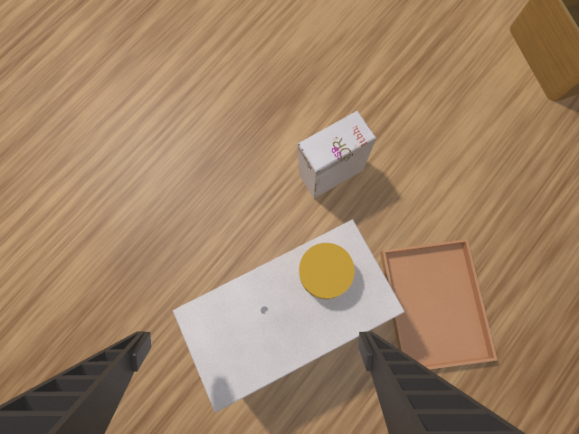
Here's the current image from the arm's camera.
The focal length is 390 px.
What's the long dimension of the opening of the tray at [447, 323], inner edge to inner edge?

3 in

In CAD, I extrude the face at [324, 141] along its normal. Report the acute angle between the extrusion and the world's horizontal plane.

90 degrees

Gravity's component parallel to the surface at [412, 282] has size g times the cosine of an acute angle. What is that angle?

90 degrees

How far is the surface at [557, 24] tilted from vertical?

0 degrees

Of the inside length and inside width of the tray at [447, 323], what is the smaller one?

2 in

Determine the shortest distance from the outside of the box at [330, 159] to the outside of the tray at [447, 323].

2 in

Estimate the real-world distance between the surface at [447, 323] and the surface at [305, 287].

5 in

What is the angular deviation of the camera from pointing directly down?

14 degrees

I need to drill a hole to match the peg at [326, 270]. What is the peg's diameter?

1 in

